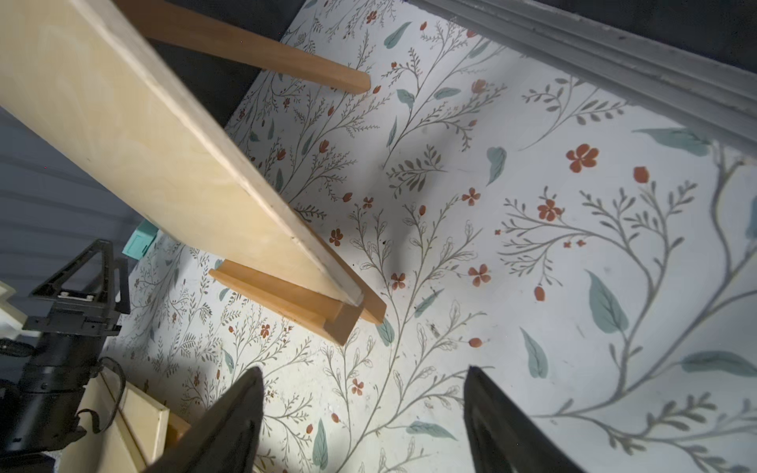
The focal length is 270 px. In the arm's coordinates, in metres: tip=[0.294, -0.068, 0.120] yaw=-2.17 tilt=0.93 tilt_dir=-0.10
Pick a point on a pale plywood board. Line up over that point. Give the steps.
Pale plywood board: pixel (88, 86)
Going straight down, the gripper lands at: (453, 358)
Gap right in the image ≈ -0.077 m
Gap up in the image ≈ 0.099 m
Image right, in the arm's axes = (cos(yaw), sin(yaw)) = (cos(-2.17), sin(-2.17)) = (-0.564, -0.826)
Image up, in the arm's axes = (-sin(yaw), cos(yaw)) = (0.826, -0.564)
Move = gap right × image right + gap up × image up = -0.077 × (-0.564, -0.826) + 0.099 × (0.826, -0.564) = (0.125, 0.008) m
Goal = tip + move = (0.294, -0.068) + (0.125, 0.008) = (0.419, -0.060) m
Distance to move = √(0.125² + 0.008²) = 0.125 m
Lined up before moving (within 0.02 m)? 0.125 ≥ 0.02, so no
